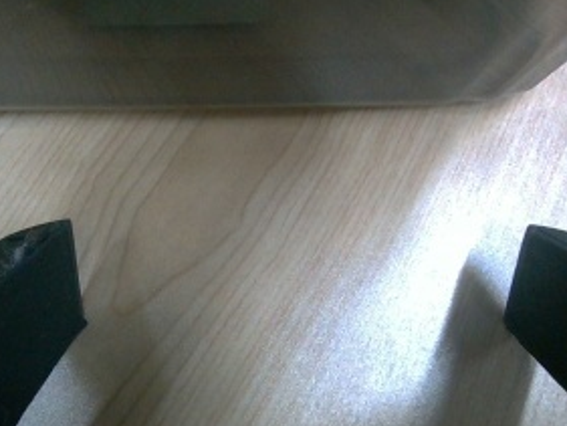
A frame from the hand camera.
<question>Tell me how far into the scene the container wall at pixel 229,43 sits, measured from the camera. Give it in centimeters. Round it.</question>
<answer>8</answer>
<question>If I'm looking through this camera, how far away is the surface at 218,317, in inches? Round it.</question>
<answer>4</answer>
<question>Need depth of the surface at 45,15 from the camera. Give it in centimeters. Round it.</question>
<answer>7</answer>
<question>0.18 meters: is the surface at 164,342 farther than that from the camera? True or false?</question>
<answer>false</answer>
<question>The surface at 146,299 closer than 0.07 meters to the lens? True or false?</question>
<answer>false</answer>
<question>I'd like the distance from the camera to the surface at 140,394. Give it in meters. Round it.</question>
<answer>0.09</answer>
